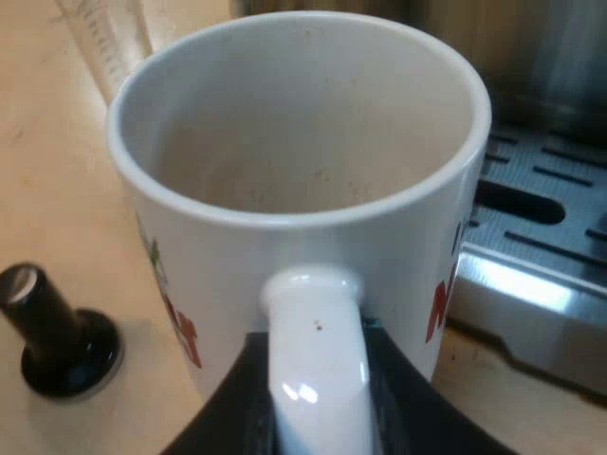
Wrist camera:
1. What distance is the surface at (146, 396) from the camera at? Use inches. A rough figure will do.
around 11 inches
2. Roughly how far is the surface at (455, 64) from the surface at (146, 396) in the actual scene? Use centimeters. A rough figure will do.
around 23 centimeters
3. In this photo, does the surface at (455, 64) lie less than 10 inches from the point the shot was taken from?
yes
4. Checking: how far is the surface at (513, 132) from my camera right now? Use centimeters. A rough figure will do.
around 31 centimeters
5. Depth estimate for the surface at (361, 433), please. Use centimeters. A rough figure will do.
around 8 centimeters
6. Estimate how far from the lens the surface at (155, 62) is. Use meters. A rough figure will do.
around 0.14 meters
